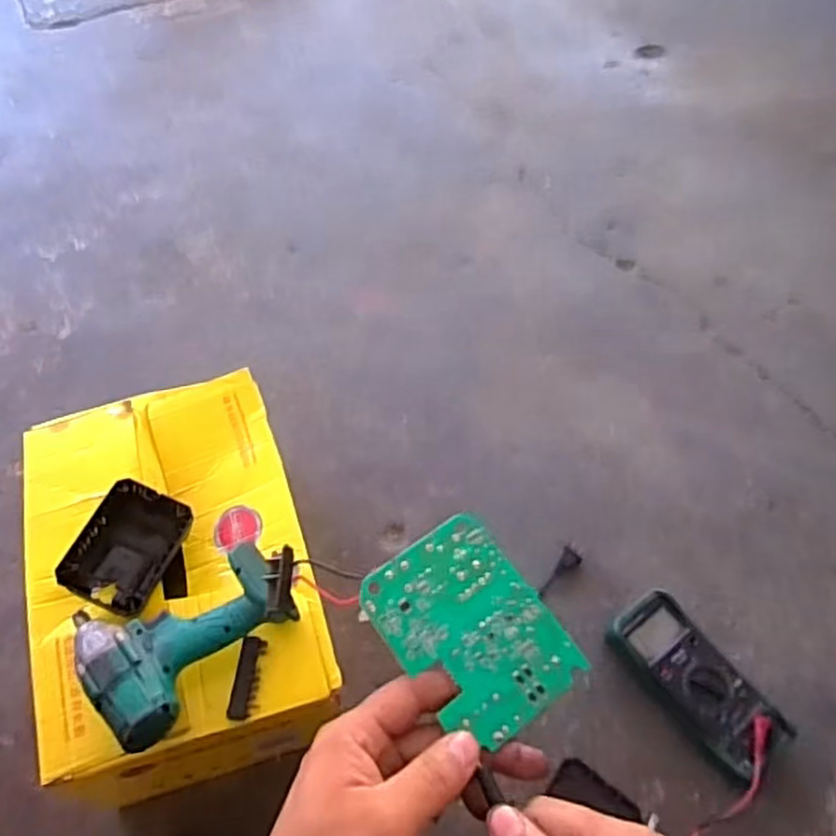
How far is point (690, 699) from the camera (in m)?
0.767
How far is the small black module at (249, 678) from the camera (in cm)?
66.4
